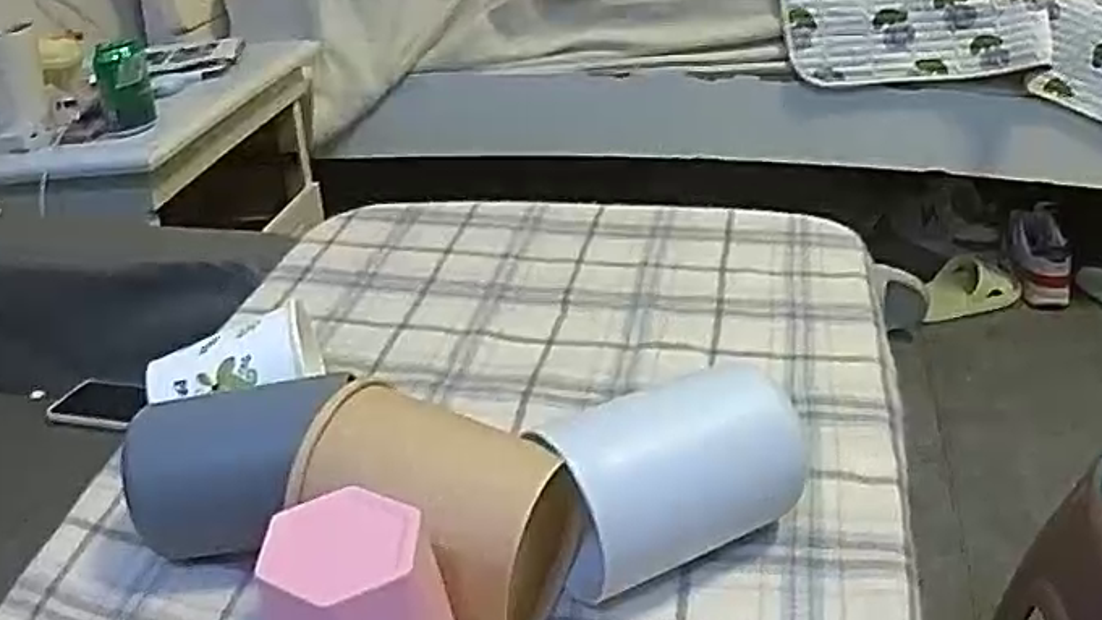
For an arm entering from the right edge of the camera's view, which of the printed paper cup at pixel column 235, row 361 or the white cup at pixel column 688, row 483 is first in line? The white cup.
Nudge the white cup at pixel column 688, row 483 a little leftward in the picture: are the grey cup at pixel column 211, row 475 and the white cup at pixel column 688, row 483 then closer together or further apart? Closer together.
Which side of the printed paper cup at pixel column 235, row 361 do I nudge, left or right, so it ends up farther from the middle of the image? Right.
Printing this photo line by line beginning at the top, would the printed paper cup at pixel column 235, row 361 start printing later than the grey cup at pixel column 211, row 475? No.
